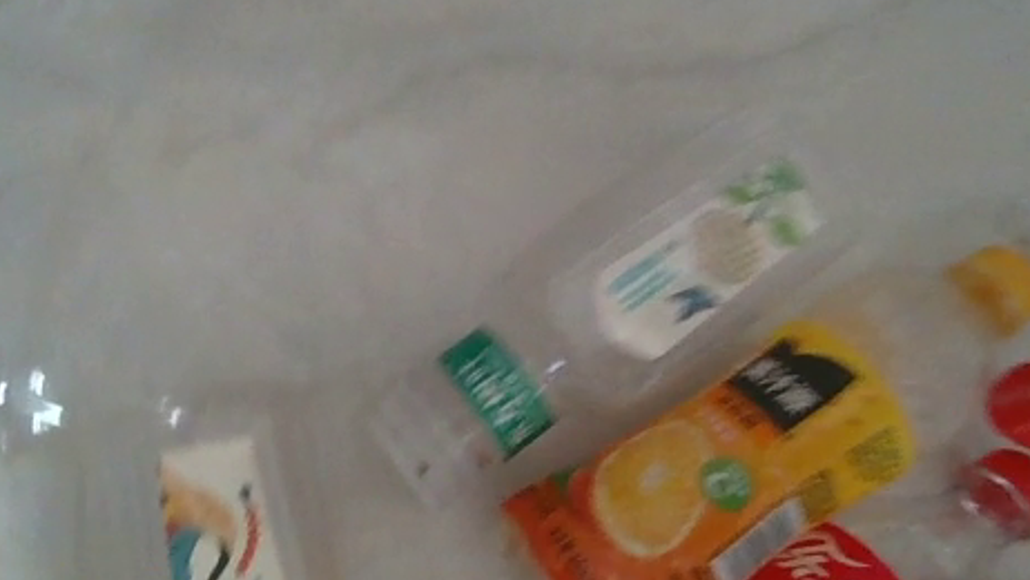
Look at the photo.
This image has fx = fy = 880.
Question: After rotating the picture a whole turn, is the orange cap @ (x=1002, y=279) on the right or left of the green label @ (x=480, y=364)?
[A] right
[B] left
Answer: [A]

Question: Horizontally in the camera view, the space between the green label @ (x=480, y=364) and the orange cap @ (x=1002, y=279) lies on which side of the green label @ (x=480, y=364), right or left?
[A] right
[B] left
Answer: [A]

